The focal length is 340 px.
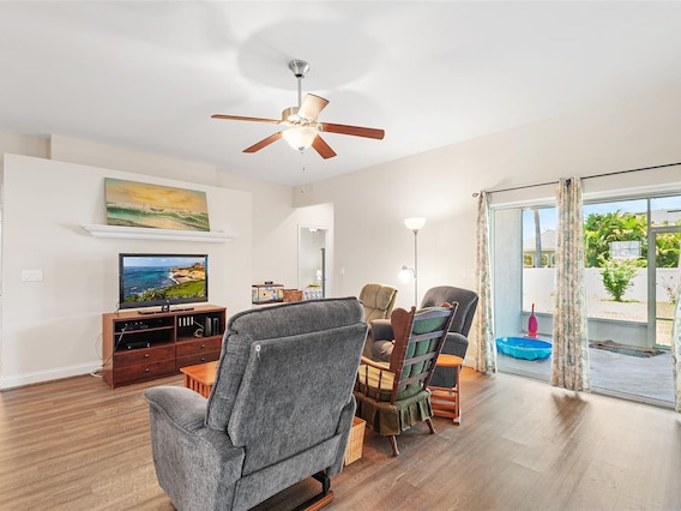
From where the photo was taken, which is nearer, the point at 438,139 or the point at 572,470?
the point at 572,470

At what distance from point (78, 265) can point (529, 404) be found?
16.8 feet

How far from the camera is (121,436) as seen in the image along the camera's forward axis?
8.67 feet

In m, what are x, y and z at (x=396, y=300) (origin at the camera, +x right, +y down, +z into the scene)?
(0.85, 0.68, 5.17)

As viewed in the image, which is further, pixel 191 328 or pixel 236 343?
pixel 191 328

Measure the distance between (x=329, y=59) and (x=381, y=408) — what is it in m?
2.58

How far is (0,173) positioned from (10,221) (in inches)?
60.5

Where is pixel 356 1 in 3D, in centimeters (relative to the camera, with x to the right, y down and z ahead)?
(10, -151, 204)

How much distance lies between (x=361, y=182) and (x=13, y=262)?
14.9 feet

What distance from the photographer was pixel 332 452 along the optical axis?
1.82m

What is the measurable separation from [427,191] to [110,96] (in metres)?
3.76

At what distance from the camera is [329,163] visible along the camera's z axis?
5.41 metres

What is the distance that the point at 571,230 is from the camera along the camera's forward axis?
137 inches

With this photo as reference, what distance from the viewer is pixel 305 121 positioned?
8.38ft

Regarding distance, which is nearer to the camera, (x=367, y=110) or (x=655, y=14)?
(x=655, y=14)

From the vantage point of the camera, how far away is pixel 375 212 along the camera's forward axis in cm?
553

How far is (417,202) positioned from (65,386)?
475 cm

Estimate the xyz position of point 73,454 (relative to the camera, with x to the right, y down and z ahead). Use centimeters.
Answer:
(-183, 136, 239)

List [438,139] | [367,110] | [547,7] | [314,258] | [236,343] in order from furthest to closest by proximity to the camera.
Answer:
[314,258], [438,139], [367,110], [547,7], [236,343]

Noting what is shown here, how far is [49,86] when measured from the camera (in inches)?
122

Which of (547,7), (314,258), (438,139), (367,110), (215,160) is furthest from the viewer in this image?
(314,258)

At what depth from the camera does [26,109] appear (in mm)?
3529

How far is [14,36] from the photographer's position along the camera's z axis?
2.41 meters
